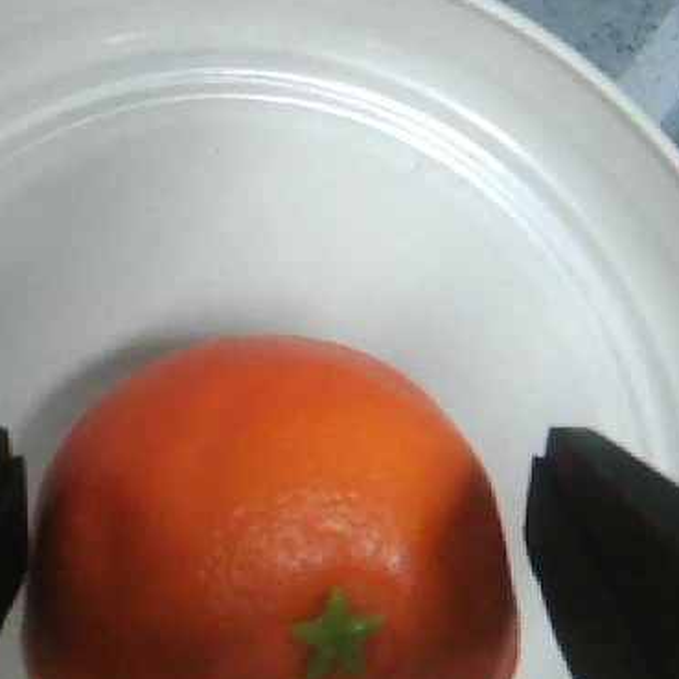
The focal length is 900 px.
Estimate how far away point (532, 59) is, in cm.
17.6
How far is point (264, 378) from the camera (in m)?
0.118
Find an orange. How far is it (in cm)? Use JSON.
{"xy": [271, 582], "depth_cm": 10.1}
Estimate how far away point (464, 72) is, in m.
0.179
